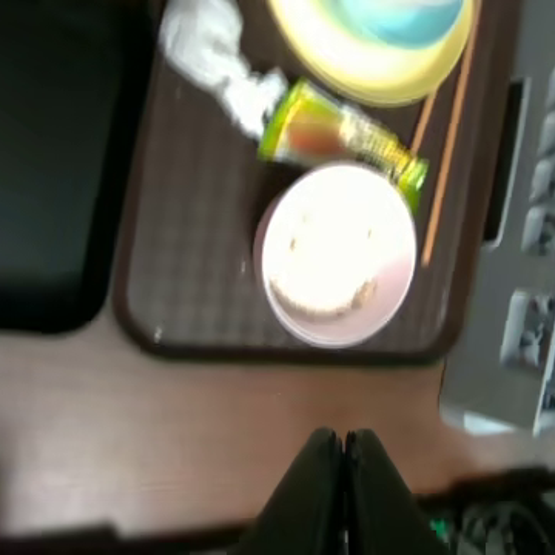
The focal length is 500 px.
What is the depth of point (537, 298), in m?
0.403
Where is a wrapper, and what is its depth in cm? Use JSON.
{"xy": [346, 136], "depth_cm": 36.7}
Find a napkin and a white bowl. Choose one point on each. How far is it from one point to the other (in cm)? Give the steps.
Napkin: pixel (216, 48), depth: about 29.6 cm
White bowl: pixel (335, 255), depth: about 37.3 cm
Difference in the image plane: about 13.8 cm
Depth difference = 37.3 - 29.6 = 7.7 cm
Distance = sqrt(difference in the image plane^2 + depth difference^2) = sqrt(13.8^2 + 7.7^2) = 15.8 cm
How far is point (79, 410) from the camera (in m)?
0.303
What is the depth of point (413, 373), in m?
0.445
